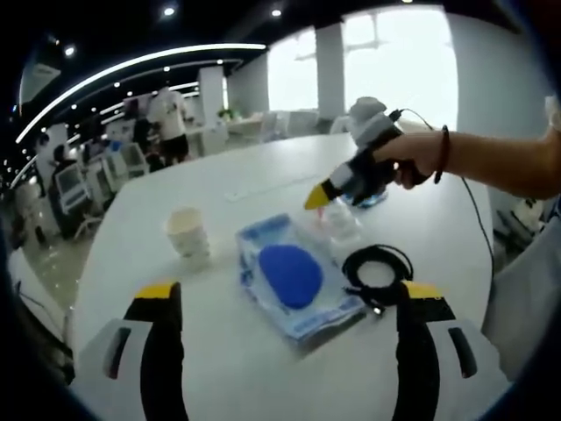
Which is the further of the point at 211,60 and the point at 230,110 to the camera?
the point at 211,60

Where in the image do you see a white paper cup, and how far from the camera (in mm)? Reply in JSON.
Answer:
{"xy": [188, 232], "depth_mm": 229}

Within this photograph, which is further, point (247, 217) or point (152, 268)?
point (247, 217)

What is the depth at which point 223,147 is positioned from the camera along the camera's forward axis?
292.4cm

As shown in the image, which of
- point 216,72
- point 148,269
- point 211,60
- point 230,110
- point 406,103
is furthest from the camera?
point 216,72

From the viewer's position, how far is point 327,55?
228.4 cm

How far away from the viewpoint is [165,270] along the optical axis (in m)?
0.257

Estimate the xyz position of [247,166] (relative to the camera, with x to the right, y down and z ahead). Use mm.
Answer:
(-158, -155, 712)

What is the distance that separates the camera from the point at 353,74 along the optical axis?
2142 mm

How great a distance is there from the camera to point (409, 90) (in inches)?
63.56

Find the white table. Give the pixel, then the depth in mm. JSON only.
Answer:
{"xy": [263, 175], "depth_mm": 603}

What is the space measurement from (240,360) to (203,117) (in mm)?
5756

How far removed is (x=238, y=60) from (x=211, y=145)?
338.2 centimetres

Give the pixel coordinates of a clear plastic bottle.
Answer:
(344,220)

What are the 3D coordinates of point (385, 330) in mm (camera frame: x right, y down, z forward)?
(118, 151, 165)

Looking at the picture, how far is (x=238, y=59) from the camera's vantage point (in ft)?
13.005

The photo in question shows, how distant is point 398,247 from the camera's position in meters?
0.286

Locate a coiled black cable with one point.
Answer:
[377,267]

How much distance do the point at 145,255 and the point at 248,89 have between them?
556.8 centimetres

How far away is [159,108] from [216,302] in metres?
2.560

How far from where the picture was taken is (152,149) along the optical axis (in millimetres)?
1928
